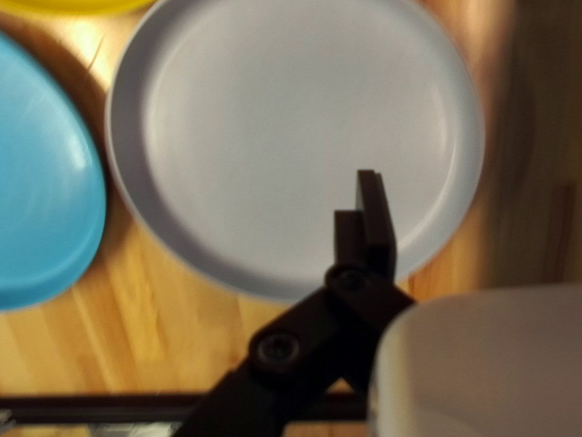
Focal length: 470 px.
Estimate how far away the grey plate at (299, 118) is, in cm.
31.0
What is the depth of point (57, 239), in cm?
37.2
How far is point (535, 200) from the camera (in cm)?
34.3
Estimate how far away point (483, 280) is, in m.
0.373
